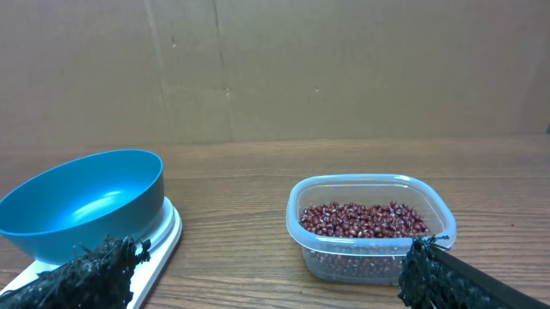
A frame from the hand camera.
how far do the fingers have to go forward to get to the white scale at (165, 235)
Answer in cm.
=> The white scale at (165, 235) is 19 centimeters ahead.
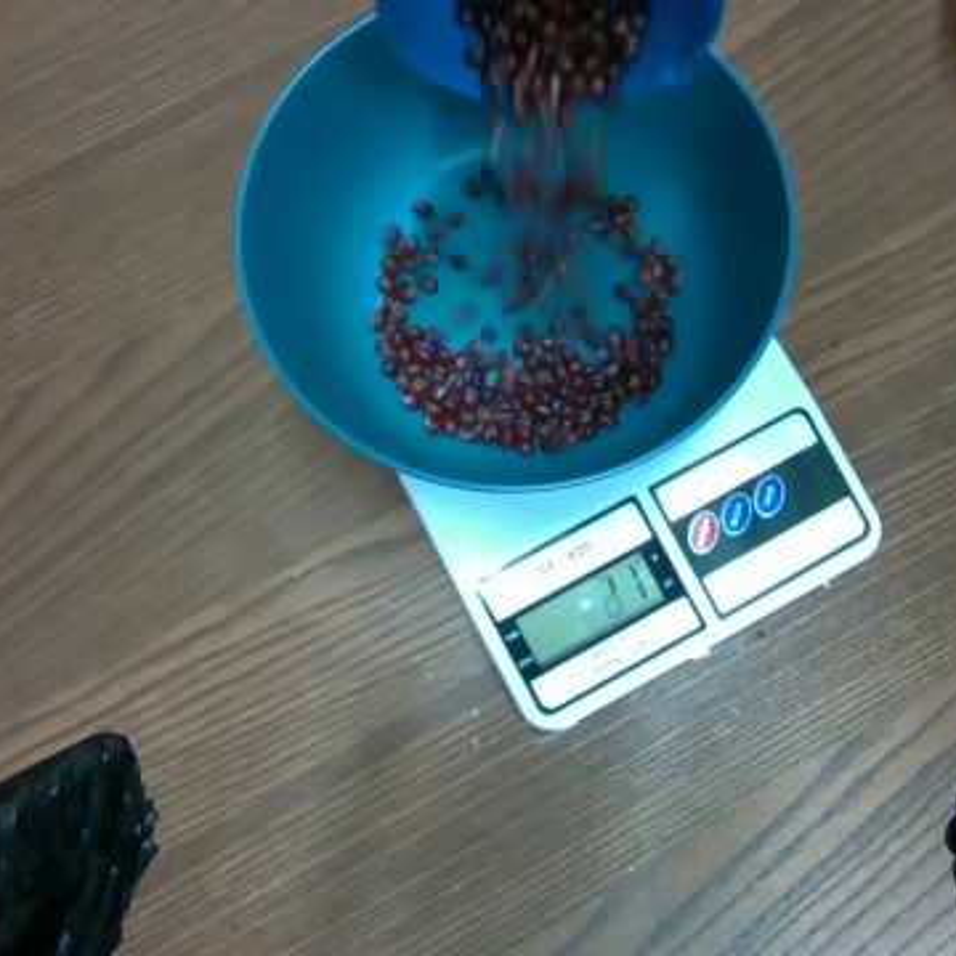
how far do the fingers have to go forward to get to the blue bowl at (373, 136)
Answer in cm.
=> The blue bowl at (373, 136) is 25 centimeters ahead.
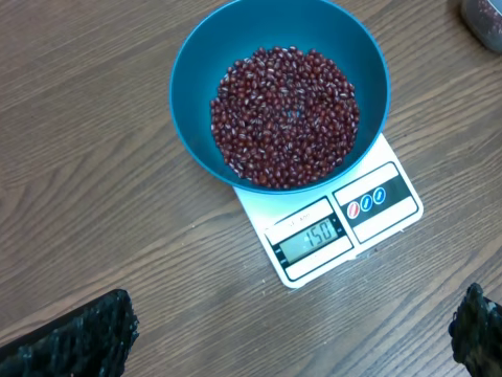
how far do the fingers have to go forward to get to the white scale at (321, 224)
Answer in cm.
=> The white scale at (321, 224) is 20 centimeters ahead.
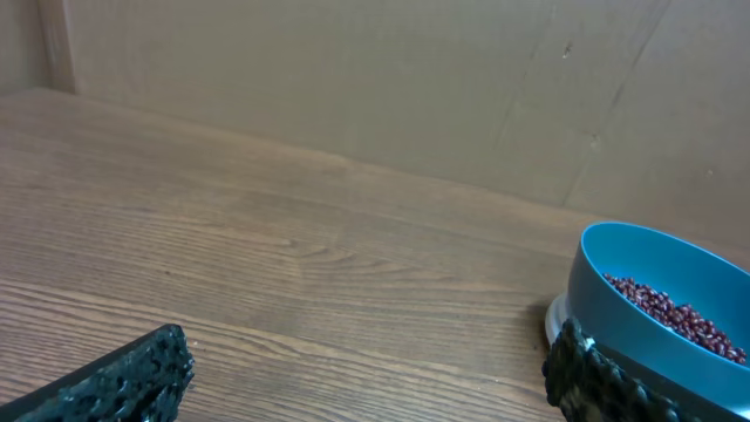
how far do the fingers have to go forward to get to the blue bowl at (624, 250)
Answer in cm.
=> The blue bowl at (624, 250) is 25 centimeters ahead.
